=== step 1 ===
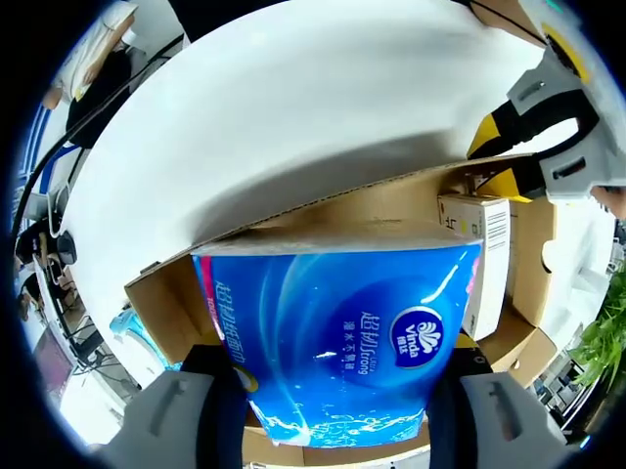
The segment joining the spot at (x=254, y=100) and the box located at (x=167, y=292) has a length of 16.7 centimetres.
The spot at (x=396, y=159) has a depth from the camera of 15.5 centimetres.
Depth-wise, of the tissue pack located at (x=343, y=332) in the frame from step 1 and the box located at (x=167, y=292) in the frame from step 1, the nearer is the tissue pack.
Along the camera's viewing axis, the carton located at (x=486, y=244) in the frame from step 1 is 10.6 centimetres out.
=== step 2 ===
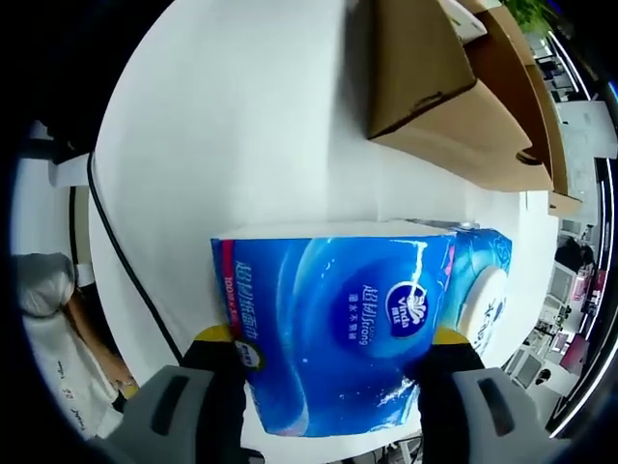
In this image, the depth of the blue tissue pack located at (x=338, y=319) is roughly 6.3 centimetres.
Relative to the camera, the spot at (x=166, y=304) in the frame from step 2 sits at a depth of 10.5 centimetres.
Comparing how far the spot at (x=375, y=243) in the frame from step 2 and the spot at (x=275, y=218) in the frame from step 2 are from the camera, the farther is the spot at (x=275, y=218) in the frame from step 2.
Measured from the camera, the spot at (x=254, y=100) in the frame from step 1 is 13.6 centimetres away.
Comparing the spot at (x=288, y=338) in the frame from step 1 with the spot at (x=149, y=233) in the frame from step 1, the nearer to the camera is the spot at (x=288, y=338) in the frame from step 1.
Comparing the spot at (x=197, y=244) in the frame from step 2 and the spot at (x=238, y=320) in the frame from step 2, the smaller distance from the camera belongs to the spot at (x=238, y=320) in the frame from step 2.
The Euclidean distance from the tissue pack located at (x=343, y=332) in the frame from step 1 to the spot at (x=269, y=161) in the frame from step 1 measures 14.2 centimetres.
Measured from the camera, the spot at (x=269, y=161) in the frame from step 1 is 15.2 centimetres away.
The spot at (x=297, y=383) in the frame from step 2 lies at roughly 6.8 centimetres from the camera.
